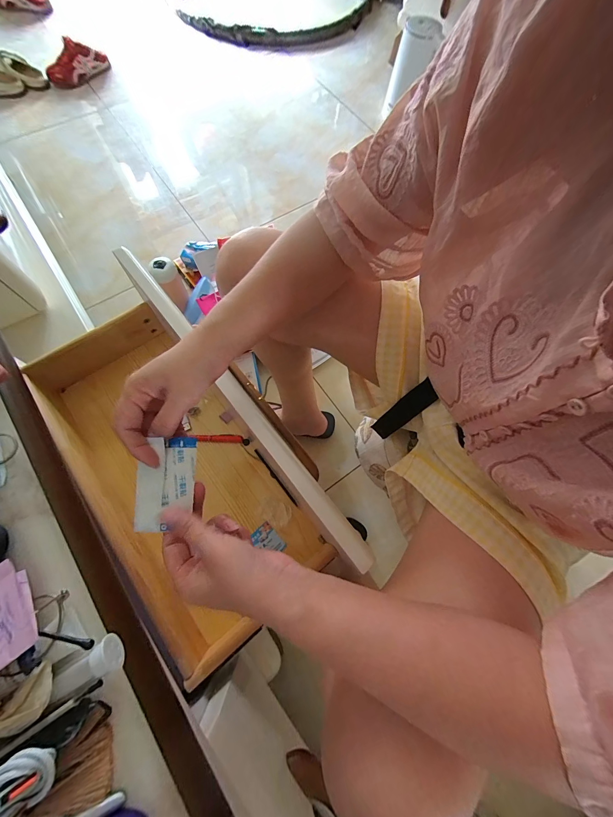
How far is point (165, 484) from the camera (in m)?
0.283
